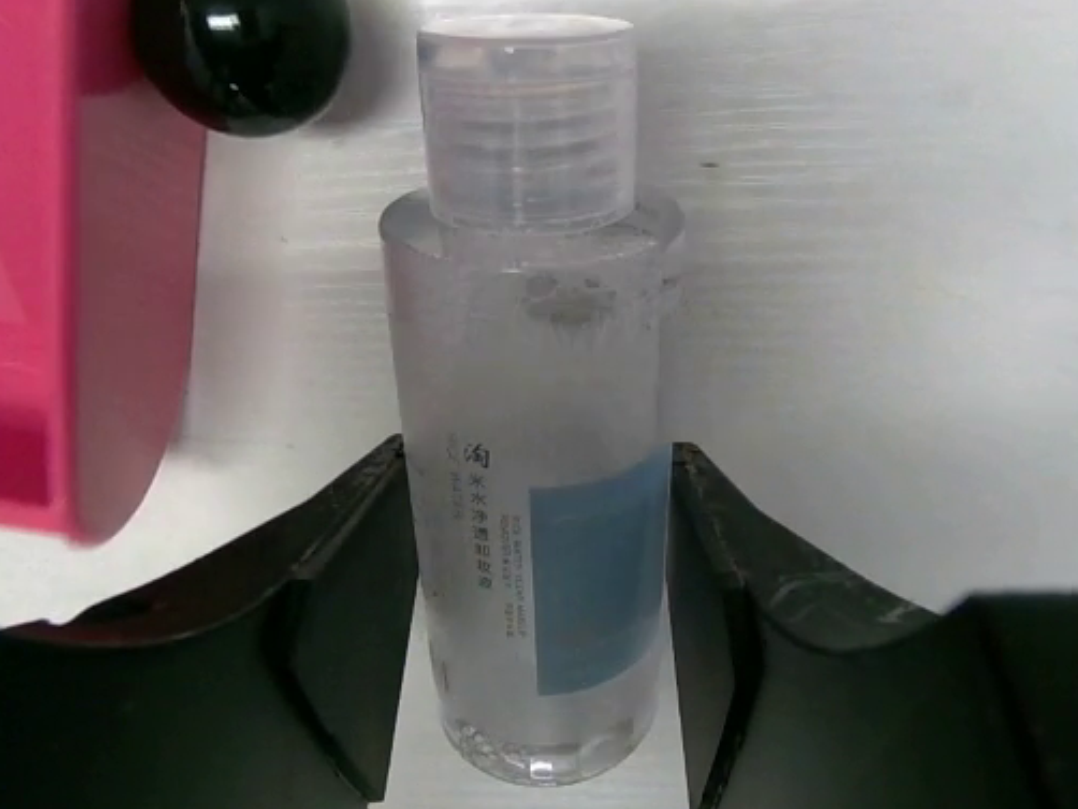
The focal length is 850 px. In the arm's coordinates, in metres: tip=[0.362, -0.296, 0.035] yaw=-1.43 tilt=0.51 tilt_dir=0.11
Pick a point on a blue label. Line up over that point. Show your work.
Blue label: pixel (598, 537)
Spot straight below the gripper: (544, 459)
Gap right in the picture ≈ 0.009 m
Gap up in the picture ≈ -0.001 m
Picture right, in the arm's axes = (cos(yaw), sin(yaw)) = (cos(-1.43), sin(-1.43)) = (0.140, -0.990)
Picture up, in the arm's axes = (-sin(yaw), cos(yaw)) = (0.990, 0.140)
Move = gap right · picture right + gap up · picture up = 0.009 · (0.140, -0.990) + (-0.001) · (0.990, 0.140) = (0.000, -0.009) m
New position = tip + move = (0.362, -0.296) + (0.000, -0.009) = (0.362, -0.305) m
Length of the move = √(0.000² + (-0.009)²) = 0.009 m
Lined up before the move (within 0.02 m)? 0.009 < 0.02, so yes
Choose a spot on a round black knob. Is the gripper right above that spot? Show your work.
Round black knob: pixel (239, 11)
Spot straight below the gripper: (544, 459)
Gap right in the picture ≈ -0.036 m
Gap up in the picture ≈ 0.074 m
Picture right, in the arm's axes = (cos(yaw), sin(yaw)) = (cos(-1.43), sin(-1.43)) = (0.140, -0.990)
Picture up, in the arm's axes = (-sin(yaw), cos(yaw)) = (0.990, 0.140)
Move = gap right · picture right + gap up · picture up = -0.036 · (0.140, -0.990) + 0.074 · (0.990, 0.140) = (0.068, 0.046) m
New position = tip + move = (0.362, -0.296) + (0.068, 0.046) = (0.430, -0.250) m
Length of the move = √(0.068² + 0.046²) = 0.082 m
Lined up (within 0.02 m)? 0.082 ≥ 0.02, so no
